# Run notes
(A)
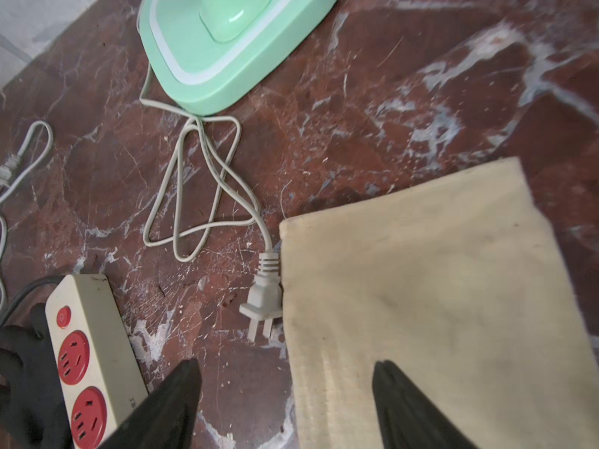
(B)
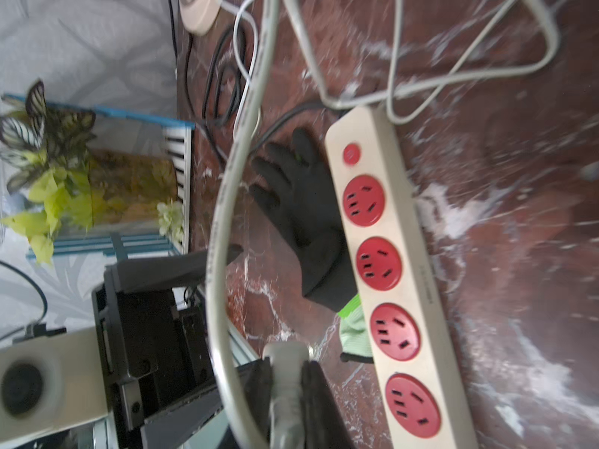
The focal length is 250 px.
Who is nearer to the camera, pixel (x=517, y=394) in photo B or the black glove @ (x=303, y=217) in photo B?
pixel (x=517, y=394) in photo B
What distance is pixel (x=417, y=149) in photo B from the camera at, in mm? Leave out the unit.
192
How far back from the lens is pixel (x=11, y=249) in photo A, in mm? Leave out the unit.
313
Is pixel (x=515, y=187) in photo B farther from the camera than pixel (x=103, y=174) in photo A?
no
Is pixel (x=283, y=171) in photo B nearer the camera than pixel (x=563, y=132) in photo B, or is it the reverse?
pixel (x=563, y=132) in photo B
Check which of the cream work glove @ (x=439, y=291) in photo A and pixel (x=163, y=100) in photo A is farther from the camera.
pixel (x=163, y=100) in photo A
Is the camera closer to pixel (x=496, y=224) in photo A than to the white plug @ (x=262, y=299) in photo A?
yes
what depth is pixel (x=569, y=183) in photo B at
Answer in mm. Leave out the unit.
138
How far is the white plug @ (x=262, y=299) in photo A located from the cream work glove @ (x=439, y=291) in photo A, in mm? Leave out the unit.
95
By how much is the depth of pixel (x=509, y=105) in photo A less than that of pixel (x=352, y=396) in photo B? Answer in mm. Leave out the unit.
105
